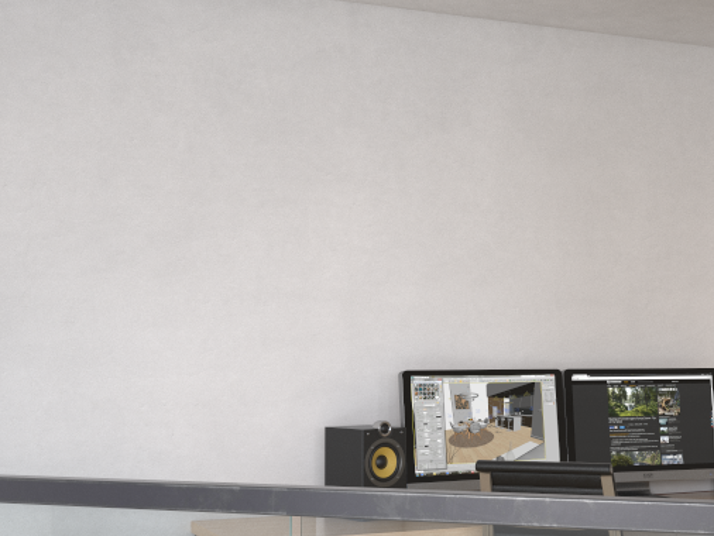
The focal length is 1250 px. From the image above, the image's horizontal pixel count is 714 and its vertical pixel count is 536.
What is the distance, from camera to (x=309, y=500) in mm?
2215

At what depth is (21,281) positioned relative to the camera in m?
4.41

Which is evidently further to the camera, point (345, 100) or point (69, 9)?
point (345, 100)

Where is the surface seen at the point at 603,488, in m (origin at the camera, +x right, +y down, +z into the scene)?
(0.79, 0.71, 3.94)

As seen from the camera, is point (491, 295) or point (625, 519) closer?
point (625, 519)

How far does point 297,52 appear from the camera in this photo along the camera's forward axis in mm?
4790

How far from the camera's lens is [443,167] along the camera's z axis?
16.3ft

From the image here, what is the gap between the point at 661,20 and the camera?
5.02 meters

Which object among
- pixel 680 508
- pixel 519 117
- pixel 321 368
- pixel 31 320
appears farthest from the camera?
pixel 519 117

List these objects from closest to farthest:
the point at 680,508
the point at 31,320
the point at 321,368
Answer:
1. the point at 680,508
2. the point at 31,320
3. the point at 321,368

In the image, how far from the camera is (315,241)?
476 centimetres

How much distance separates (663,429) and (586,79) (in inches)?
58.9

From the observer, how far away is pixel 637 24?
16.7 feet

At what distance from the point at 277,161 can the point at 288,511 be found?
8.66ft

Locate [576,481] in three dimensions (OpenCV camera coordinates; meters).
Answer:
(0.71, 0.69, 3.99)

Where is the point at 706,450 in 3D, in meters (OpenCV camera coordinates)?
(1.45, 0.76, 5.07)

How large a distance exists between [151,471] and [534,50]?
7.42 feet

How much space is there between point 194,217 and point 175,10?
753 millimetres

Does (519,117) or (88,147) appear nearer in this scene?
(88,147)

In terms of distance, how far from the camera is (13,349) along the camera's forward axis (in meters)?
4.38

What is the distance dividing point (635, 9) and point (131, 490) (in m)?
3.25

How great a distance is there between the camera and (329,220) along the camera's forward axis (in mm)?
4785

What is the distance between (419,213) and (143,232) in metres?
1.07
